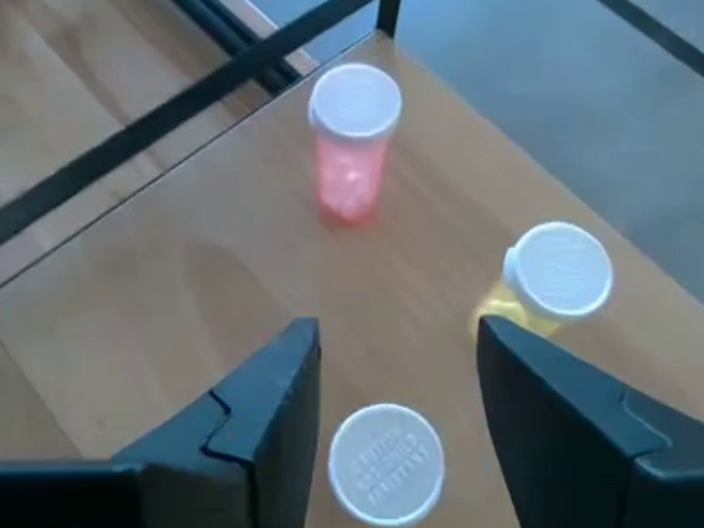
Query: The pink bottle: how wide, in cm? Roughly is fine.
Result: 2cm
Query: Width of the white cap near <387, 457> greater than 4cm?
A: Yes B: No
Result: B
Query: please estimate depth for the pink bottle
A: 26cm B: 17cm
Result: B
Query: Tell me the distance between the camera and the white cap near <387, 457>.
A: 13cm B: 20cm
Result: A
